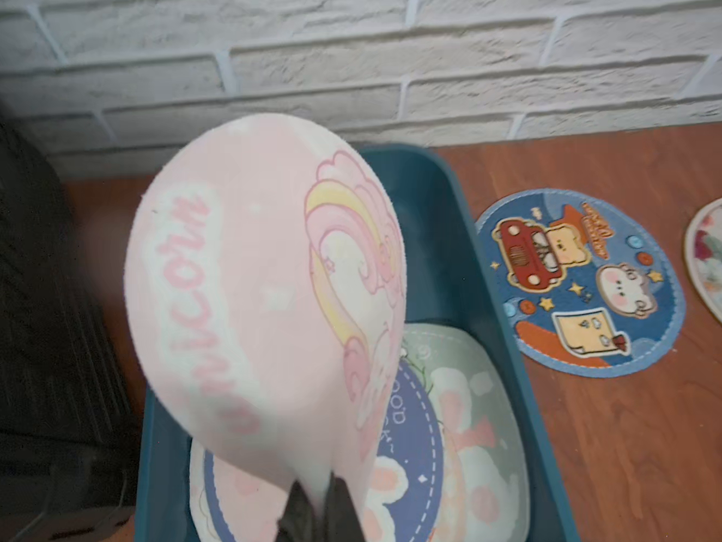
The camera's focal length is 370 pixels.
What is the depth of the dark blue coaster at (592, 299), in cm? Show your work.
Actual size ≈ 18.0 cm
Opposite edges: (554, 189), (617, 376)
Size in pixels = √((617 - 554)² + (376 - 189)²) = 197 px
Distance from the camera = focal length · actual size / size in pixels = 370 · 18.0 / 197 = 33.8 cm
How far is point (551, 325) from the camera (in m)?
0.323
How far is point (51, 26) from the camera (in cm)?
31.0
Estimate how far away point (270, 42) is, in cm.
33.7
